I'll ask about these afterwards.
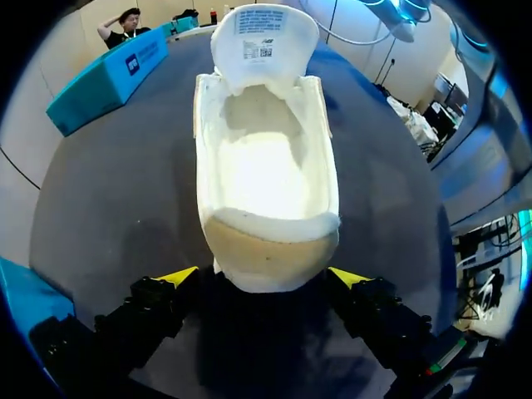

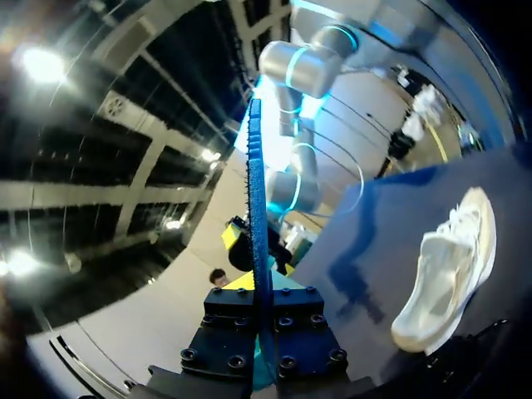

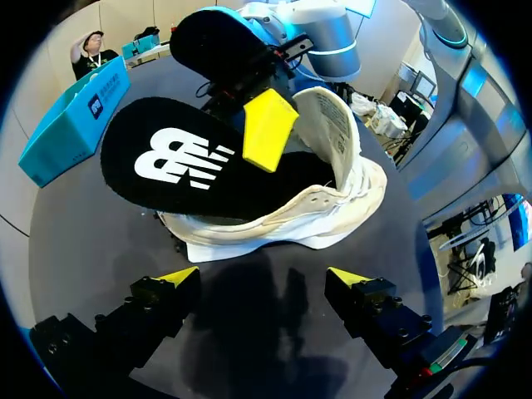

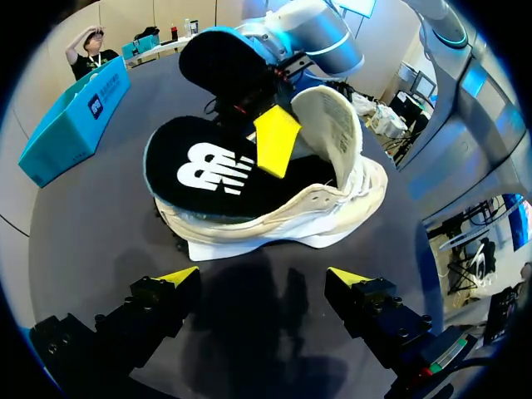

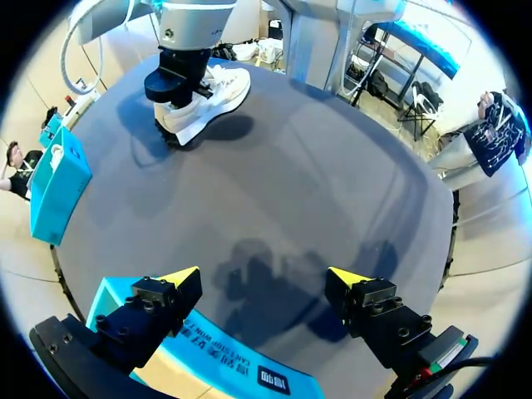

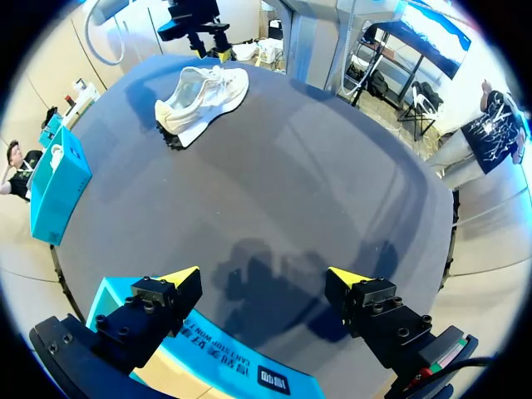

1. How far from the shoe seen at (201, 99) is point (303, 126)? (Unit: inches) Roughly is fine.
Approx. 10 in.
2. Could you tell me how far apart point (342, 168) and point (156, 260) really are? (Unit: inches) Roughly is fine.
Approx. 17 in.
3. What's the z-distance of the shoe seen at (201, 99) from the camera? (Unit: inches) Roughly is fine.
Approx. 12 in.
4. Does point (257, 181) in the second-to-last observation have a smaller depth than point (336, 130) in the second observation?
Yes.
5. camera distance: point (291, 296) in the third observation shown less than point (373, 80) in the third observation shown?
Yes.
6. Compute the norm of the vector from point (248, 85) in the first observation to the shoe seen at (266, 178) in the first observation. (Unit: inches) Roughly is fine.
Approx. 4 in.
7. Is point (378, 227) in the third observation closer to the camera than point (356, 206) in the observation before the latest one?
Yes.
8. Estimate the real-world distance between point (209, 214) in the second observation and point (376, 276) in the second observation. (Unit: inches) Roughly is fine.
Approx. 99 in.
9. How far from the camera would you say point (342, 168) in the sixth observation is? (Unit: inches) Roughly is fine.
Approx. 14 in.
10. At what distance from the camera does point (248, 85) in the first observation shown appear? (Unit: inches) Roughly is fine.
Approx. 5 in.
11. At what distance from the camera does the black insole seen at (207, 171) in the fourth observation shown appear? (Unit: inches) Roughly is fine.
Approx. 3 in.
